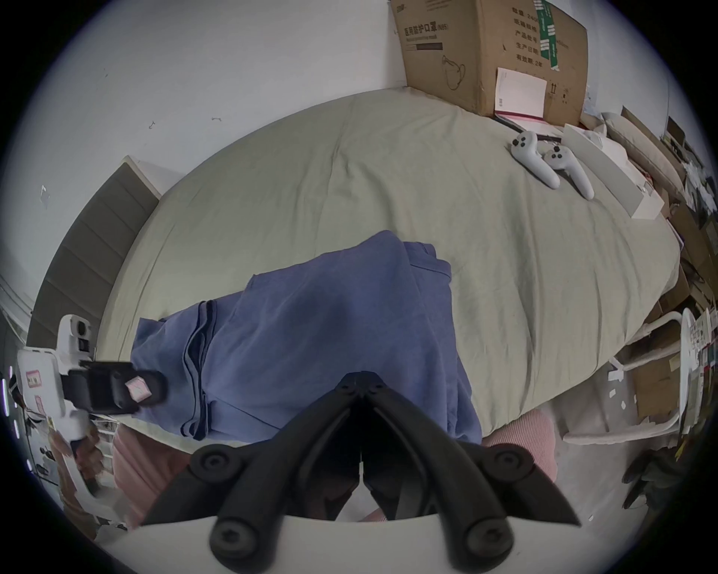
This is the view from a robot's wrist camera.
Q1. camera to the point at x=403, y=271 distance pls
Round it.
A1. Looks like 0.16 m.

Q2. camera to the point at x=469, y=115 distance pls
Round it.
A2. Looks like 0.39 m.

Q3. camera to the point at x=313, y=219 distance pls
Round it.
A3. Looks like 0.27 m.

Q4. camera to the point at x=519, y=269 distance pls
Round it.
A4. Looks like 0.18 m.

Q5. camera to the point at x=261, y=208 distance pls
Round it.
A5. Looks like 0.33 m.

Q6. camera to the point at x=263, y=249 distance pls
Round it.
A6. Looks like 0.27 m.

